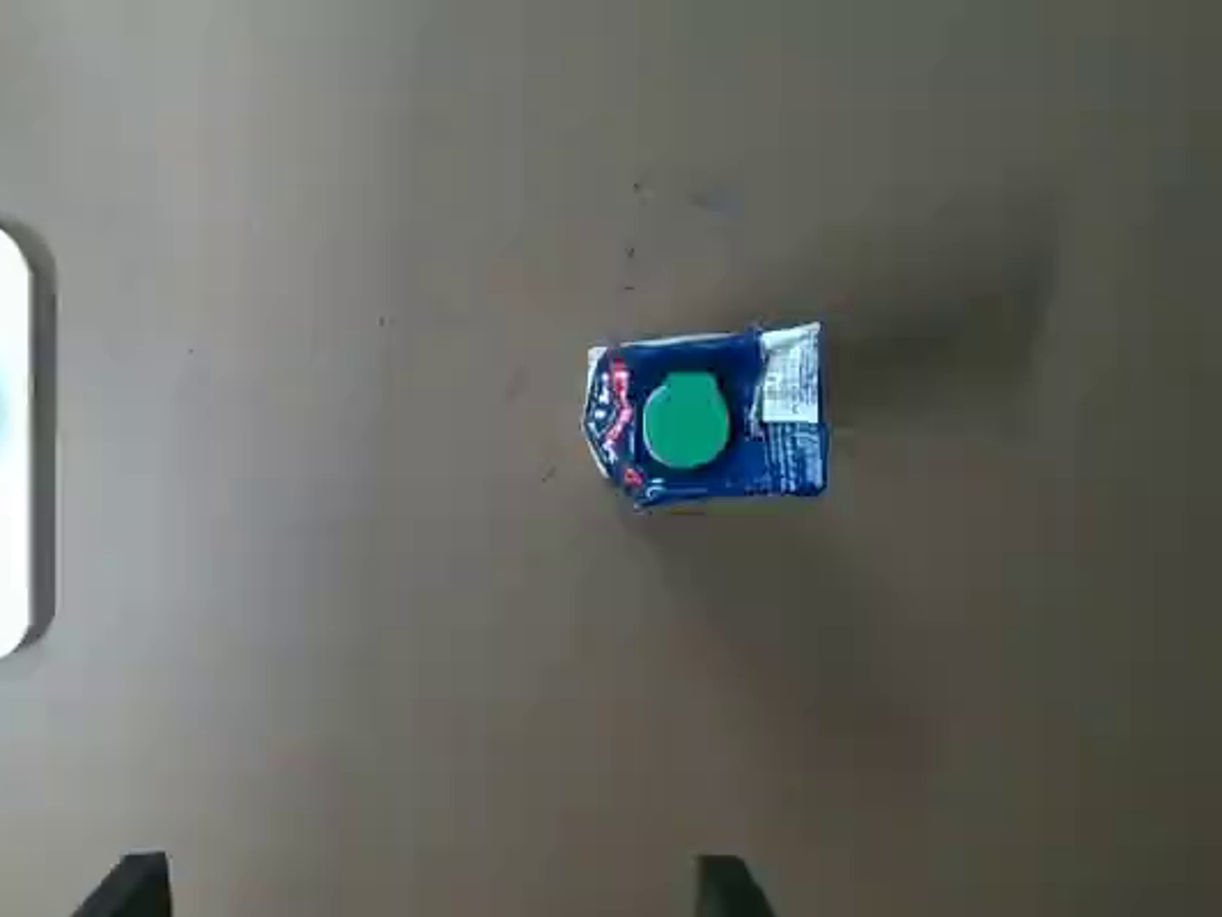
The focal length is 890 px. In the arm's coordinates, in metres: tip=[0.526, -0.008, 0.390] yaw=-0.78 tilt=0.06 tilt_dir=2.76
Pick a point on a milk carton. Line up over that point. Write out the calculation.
Milk carton: pixel (699, 419)
Where the gripper would land: (512, 557)
Error right in the picture ≈ 0.078 m
Error up in the picture ≈ 0.079 m
Picture right, in the arm's axes = (cos(yaw), sin(yaw)) = (cos(-0.78), sin(-0.78)) = (0.711, -0.703)
Picture up, in the arm's axes = (-sin(yaw), cos(yaw)) = (0.703, 0.711)
Move = error right × picture right + error up × picture up = 0.078 × (0.711, -0.703) + 0.079 × (0.703, 0.711) = (0.111, 0.001) m
Goal = tip + move = (0.526, -0.008) + (0.111, 0.001) = (0.637, -0.007) m
Length of the move = √(0.111² + 0.001²) = 0.111 m
Lined up to begin with (within 0.02 m)? 0.111 ≥ 0.02, so no
